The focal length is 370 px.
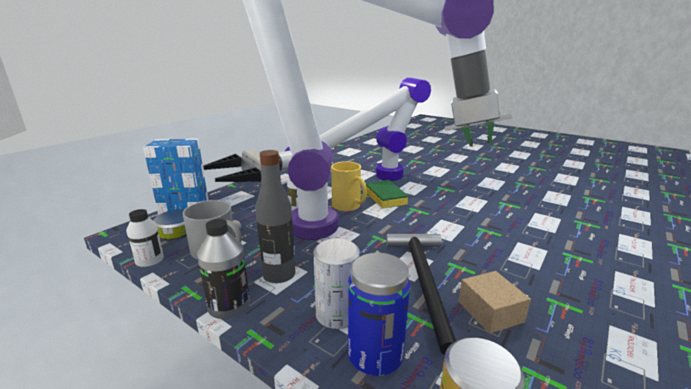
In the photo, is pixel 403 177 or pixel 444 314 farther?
pixel 403 177

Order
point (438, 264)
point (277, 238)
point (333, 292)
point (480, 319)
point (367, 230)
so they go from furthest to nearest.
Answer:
point (367, 230) → point (438, 264) → point (277, 238) → point (480, 319) → point (333, 292)

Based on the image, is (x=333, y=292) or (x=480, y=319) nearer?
(x=333, y=292)

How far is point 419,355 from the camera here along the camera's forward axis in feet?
1.659

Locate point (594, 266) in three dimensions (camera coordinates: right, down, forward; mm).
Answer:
(473, 137, 699)

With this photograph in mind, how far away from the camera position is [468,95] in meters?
0.685

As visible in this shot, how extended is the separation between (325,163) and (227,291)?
11.79 inches

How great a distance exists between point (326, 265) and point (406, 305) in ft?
0.396

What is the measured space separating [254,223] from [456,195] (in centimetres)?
53.9

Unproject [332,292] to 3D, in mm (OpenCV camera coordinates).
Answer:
(-19, 137, 518)

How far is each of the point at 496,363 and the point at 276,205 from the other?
14.90 inches

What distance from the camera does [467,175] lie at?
3.737ft

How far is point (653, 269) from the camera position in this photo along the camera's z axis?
690 millimetres

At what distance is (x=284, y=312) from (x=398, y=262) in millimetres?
228

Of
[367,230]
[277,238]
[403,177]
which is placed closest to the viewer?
[277,238]

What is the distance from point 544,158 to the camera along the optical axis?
129.4cm

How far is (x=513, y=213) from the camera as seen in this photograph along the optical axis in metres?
0.903

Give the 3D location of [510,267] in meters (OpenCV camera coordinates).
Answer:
(0.311, 0.138, 0.695)

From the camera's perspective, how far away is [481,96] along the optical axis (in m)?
0.688

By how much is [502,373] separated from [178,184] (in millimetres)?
728

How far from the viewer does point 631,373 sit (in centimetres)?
47.9

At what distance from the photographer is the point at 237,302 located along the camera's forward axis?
56.6cm
